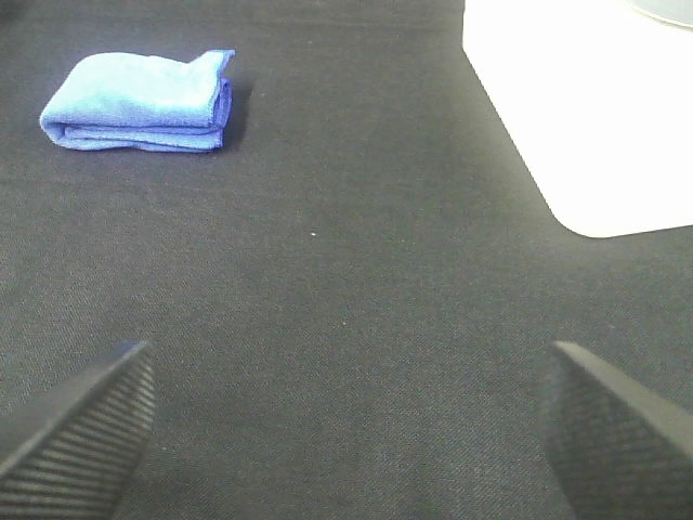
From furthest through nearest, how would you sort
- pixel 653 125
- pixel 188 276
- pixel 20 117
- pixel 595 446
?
pixel 20 117, pixel 188 276, pixel 653 125, pixel 595 446

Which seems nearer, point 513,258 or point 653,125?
point 653,125

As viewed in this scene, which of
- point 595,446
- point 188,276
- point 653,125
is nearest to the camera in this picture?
point 595,446

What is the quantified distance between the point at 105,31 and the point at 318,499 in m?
0.603

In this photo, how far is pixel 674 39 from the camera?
294mm

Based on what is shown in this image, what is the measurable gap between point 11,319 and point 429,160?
0.371 meters

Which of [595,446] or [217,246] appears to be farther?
[217,246]

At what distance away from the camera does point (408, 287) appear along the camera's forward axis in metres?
0.421

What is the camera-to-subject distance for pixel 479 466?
33.7 cm

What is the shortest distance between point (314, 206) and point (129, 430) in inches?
14.91

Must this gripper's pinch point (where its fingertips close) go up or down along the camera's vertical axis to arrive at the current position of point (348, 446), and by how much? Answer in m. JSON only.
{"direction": "down", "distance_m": 0.100}

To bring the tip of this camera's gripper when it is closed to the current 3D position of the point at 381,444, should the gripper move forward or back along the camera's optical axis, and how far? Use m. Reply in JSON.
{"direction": "forward", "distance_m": 0.226}

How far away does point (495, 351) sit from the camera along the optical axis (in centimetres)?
38.5

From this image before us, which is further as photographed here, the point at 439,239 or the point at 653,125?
the point at 439,239

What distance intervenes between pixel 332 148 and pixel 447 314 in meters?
0.208

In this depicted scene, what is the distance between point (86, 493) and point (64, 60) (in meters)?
0.662

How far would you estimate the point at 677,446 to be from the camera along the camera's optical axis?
7.7cm

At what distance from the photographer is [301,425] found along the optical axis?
35.6 cm

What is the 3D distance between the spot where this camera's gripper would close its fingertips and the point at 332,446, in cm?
24.8

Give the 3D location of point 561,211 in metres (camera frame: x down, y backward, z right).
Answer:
(-0.024, -0.448, 0.177)

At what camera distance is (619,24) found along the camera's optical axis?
312 mm

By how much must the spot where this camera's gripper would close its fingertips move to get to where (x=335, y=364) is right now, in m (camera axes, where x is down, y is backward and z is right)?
(0.056, -0.262, -0.008)

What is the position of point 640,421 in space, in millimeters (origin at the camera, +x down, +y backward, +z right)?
(28, -85, 46)

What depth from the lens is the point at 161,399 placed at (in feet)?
1.217

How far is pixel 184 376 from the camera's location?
38.1 centimetres

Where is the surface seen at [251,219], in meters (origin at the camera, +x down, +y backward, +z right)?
(-0.019, -0.472, -0.083)

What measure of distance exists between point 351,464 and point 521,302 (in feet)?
0.568
